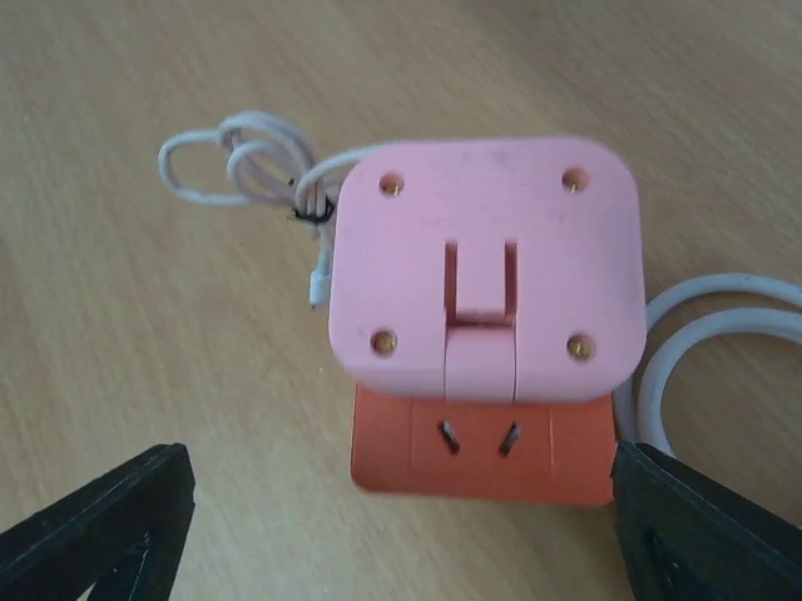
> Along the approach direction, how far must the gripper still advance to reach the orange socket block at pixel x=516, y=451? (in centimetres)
1.1 cm
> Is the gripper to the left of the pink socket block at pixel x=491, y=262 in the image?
Yes
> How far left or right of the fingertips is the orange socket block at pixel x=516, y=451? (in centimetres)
2.5 cm right
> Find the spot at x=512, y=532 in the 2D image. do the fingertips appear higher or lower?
Higher
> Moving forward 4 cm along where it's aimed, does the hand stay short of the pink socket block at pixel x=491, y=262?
No
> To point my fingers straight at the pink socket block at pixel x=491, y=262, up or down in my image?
Up
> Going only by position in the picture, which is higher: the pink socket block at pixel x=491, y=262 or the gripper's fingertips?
The pink socket block at pixel x=491, y=262
